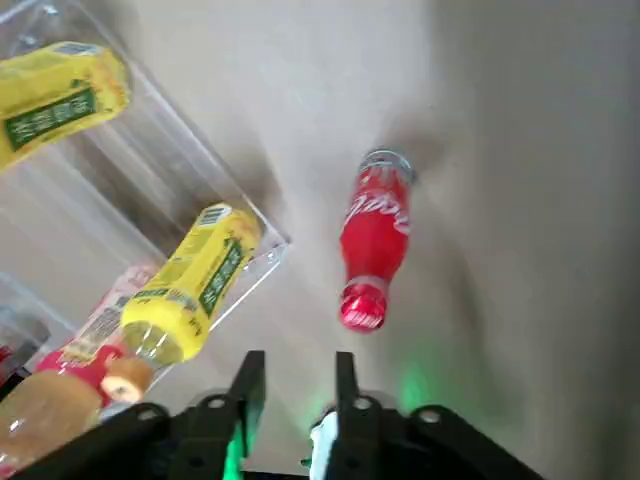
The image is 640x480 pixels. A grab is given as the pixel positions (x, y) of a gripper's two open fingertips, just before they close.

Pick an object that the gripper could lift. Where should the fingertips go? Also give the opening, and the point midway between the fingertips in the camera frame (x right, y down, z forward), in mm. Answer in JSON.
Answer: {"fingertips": [[105, 344], [185, 364]], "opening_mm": 66, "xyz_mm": [-134, 82, 293]}

